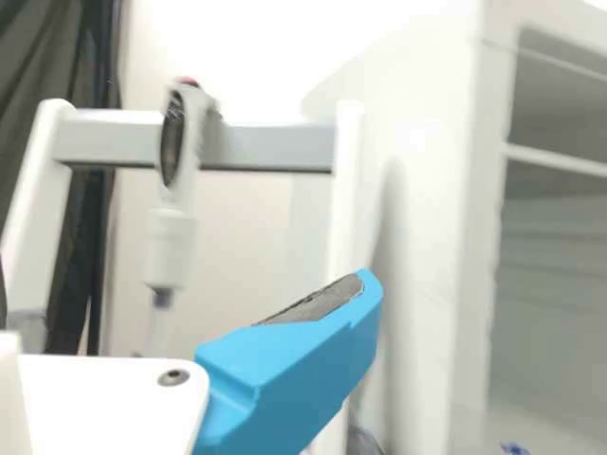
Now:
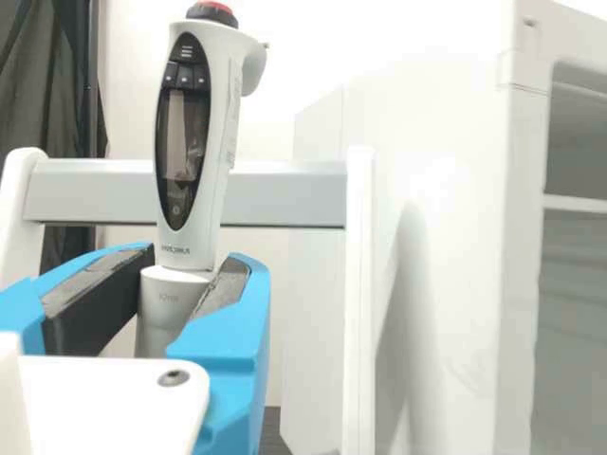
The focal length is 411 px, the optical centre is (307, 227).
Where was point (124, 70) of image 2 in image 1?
[145, 66]
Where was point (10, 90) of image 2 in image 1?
[38, 79]
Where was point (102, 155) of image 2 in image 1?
hidden
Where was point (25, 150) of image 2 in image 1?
[56, 101]
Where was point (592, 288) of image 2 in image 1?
[572, 261]
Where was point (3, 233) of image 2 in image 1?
[34, 169]
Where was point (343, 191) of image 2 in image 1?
[333, 140]
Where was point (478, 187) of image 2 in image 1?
[449, 131]
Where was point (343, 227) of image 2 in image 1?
[332, 171]
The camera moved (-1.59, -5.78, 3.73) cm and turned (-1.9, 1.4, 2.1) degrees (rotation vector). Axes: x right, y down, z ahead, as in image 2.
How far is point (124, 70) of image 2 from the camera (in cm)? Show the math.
Same point in image 1: (145, 66)
Lens distortion: small
With the camera's turn undone = (145, 66) rotated by (1.9, -1.4, -2.1) degrees = (125, 55)
Disparity in y = 55 − 70 = -15 px
Pixels from centre = 55 − 227 = -172 px
Depth = (focal length × move down − pixels from centre × move ahead) ÷ disparity = (411 × (-5.78) − (-172) × 3.73) ÷ (-15) = (-2375.58 − (-641.56)) ÷ (-15) = -1734.02 ÷ (-15) = 115.6 cm
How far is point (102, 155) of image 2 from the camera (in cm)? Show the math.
Same point in image 1: hidden, so can't triangulate
Depth ≈ 113.4 cm
